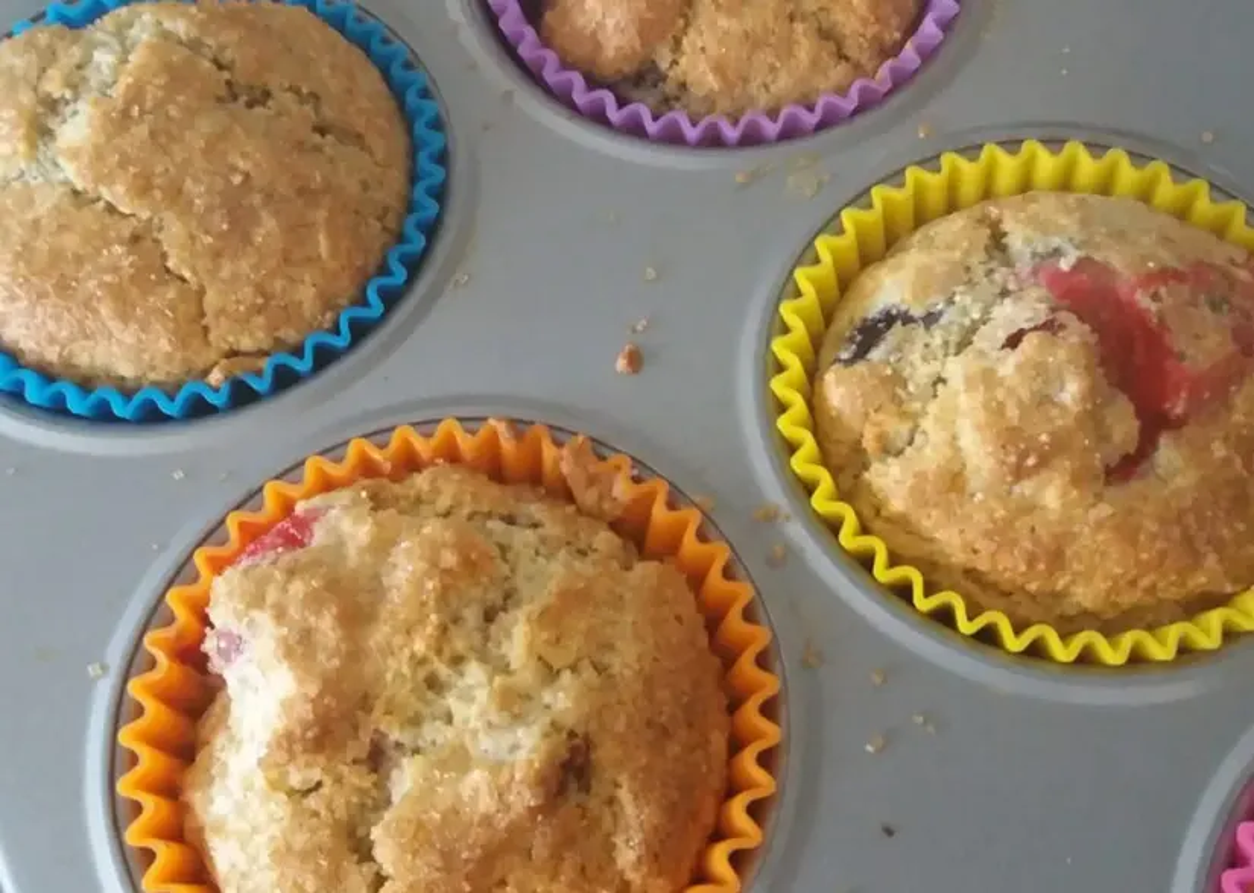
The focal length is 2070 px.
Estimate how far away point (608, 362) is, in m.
0.234
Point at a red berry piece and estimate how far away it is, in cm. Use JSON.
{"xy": [281, 538], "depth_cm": 21.9}
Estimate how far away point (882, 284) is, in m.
0.231
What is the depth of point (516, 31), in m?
0.255
